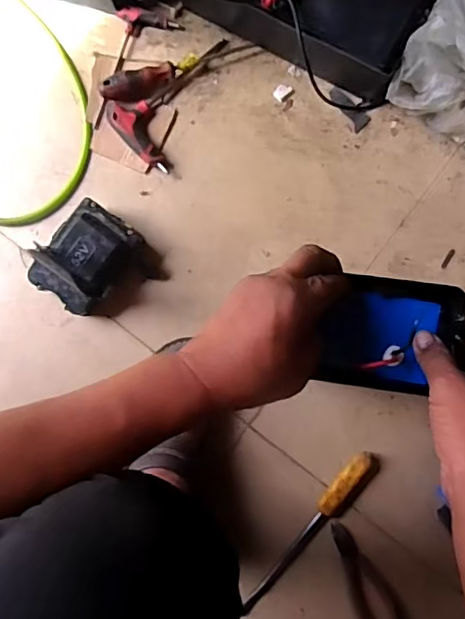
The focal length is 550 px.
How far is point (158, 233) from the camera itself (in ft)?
2.53

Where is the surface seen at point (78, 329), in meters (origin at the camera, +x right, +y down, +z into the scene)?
(-0.212, 0.027, 0.767)

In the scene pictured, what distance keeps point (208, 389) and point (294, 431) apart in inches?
15.63

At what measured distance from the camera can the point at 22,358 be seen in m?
0.78

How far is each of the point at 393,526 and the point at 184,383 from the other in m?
0.47

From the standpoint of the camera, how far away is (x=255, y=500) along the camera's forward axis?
70.8 cm

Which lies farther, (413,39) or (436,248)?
(436,248)

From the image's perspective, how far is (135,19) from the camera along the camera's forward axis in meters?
0.81

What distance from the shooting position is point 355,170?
756 millimetres

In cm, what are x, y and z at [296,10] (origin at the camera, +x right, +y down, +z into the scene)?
(7.9, -37.1, 68.4)

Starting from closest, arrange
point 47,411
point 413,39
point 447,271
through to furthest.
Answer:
1. point 47,411
2. point 413,39
3. point 447,271

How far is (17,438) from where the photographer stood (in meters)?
0.33

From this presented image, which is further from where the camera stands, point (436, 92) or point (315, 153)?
point (315, 153)

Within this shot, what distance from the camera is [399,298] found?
1.483ft

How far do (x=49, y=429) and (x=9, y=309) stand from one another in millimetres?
498

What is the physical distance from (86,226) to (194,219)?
0.15 meters

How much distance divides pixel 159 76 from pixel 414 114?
0.36 m

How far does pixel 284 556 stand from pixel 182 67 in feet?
2.23

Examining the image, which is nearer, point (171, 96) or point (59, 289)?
point (59, 289)

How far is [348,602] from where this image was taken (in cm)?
68.6

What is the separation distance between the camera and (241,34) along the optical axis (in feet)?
2.62

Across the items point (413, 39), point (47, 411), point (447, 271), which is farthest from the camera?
point (447, 271)

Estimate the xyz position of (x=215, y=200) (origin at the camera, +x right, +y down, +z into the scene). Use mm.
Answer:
(-23, -152, 767)
